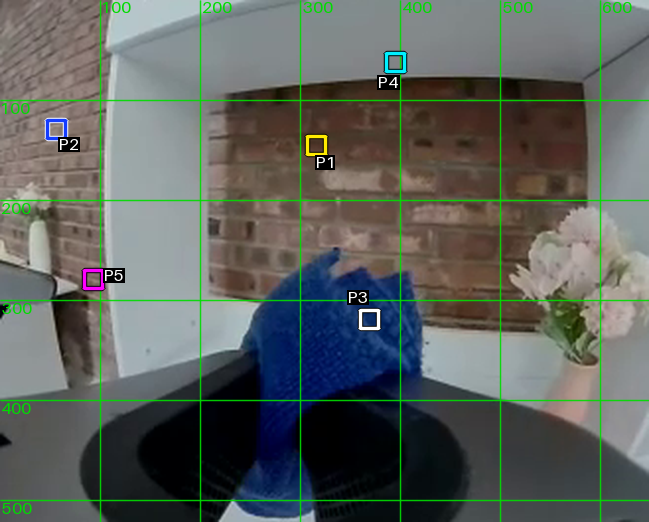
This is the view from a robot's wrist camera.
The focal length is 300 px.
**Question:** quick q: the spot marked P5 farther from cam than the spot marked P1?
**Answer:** Yep

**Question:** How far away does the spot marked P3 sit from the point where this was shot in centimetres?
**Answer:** 9.0cm

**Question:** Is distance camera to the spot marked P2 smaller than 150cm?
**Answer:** Yep

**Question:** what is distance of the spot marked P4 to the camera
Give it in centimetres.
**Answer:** 37.9cm

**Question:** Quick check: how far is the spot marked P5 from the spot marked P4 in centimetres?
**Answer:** 103.0cm

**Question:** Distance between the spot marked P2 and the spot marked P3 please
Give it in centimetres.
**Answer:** 124.9cm

